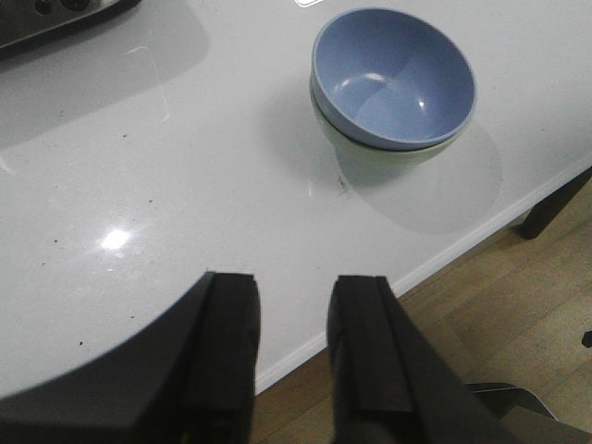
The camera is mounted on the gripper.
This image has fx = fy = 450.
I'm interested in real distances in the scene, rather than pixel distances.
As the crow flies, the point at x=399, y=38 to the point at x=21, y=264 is 36 cm.
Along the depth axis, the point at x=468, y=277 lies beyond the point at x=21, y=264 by 84 cm.
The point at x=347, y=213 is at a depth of 38 cm.
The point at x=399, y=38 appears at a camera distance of 40 cm.
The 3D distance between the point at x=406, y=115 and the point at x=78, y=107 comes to 30 cm.
